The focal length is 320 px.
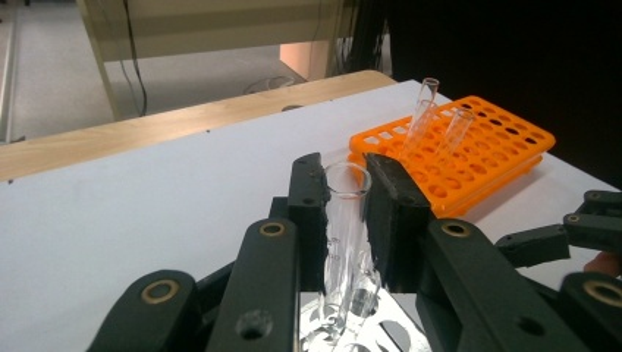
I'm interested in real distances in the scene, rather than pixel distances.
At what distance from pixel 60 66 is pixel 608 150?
269.0 cm

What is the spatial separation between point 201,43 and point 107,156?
4.135 ft

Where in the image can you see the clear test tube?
(345, 220)

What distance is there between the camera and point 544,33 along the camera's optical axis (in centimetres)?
90.2

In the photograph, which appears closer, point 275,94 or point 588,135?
point 275,94

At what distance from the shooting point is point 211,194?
0.32 m

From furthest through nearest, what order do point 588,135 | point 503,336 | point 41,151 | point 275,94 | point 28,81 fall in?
point 28,81, point 588,135, point 275,94, point 41,151, point 503,336

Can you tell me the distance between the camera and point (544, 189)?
15.01 inches

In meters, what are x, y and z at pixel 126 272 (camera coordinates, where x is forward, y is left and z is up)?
(0.247, 0.143, -0.076)

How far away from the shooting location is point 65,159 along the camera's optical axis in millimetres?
364

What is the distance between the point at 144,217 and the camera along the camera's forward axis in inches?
11.39

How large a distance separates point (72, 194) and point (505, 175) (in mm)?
434

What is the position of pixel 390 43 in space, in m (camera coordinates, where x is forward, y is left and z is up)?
(1.477, -0.380, 0.615)

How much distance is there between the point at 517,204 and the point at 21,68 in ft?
8.58

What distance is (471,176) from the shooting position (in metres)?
0.31

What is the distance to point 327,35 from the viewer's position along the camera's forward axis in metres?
1.73

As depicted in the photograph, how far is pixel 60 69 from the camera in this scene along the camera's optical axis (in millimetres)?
1945

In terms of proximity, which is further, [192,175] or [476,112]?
[476,112]
